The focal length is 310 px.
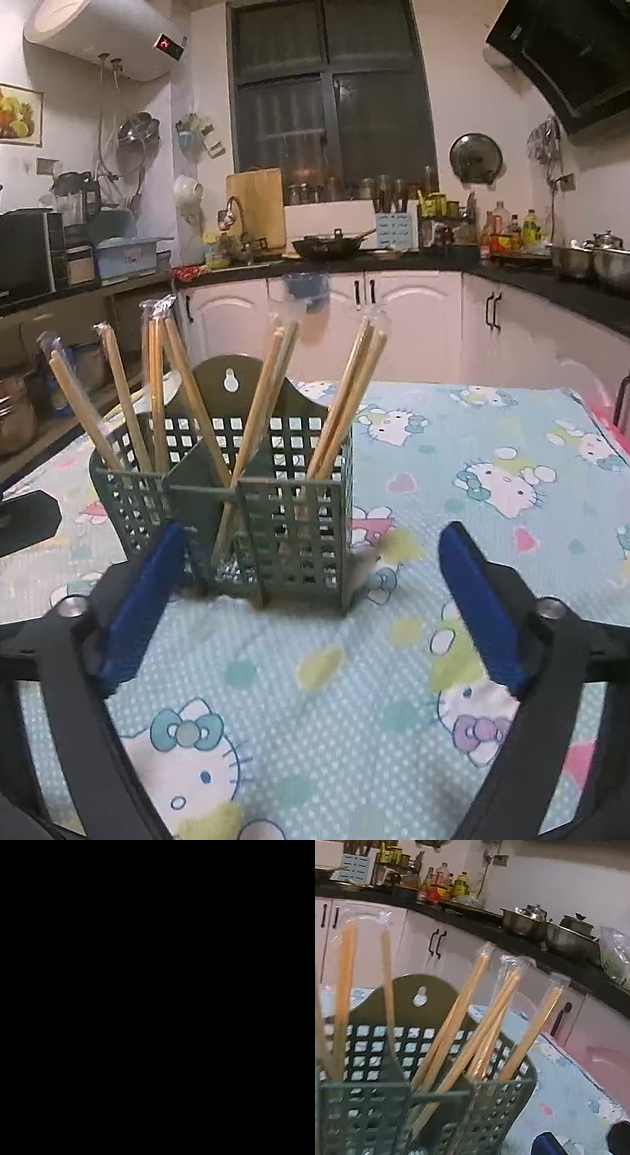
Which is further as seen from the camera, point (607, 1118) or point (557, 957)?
point (557, 957)

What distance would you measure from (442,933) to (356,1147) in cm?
117.1

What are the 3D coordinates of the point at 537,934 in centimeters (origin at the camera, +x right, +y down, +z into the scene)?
(21.5, -20.5, 96.5)

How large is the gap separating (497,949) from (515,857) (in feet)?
3.602

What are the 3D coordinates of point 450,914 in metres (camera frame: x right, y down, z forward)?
(-0.079, -0.338, 1.222)

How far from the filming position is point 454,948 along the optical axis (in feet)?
3.959

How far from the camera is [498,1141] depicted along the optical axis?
269mm

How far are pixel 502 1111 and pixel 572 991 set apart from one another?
1.735 ft

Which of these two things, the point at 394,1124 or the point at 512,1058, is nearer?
the point at 394,1124

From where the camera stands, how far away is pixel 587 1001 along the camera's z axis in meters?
0.679

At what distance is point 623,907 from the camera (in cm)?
116.5

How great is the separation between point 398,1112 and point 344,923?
4.868 feet

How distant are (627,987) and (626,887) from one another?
0.781m

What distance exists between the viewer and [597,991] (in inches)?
25.25

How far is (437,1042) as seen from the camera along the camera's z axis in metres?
0.256

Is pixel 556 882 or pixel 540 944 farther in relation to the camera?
pixel 556 882

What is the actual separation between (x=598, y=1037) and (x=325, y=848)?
1.948 m

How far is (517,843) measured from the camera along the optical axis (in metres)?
1.750

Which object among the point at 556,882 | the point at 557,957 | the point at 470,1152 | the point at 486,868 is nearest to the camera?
the point at 470,1152

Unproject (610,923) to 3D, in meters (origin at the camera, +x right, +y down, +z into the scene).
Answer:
(0.606, -0.334, 1.221)

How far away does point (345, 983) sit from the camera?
218 millimetres

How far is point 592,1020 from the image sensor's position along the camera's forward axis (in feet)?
2.171

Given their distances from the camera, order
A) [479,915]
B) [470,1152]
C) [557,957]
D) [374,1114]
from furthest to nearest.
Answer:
[479,915], [557,957], [470,1152], [374,1114]
